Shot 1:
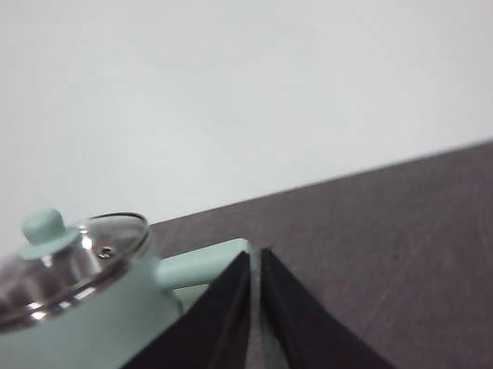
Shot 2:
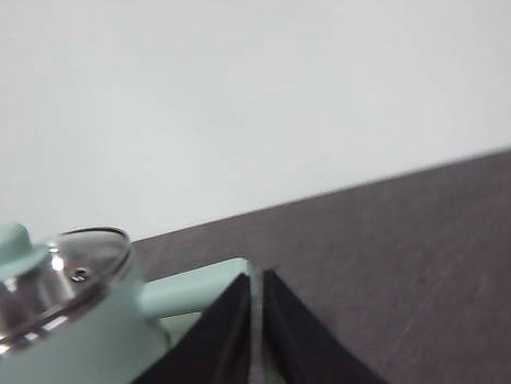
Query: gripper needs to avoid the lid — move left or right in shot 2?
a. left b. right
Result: b. right
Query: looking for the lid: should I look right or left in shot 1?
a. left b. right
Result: a. left
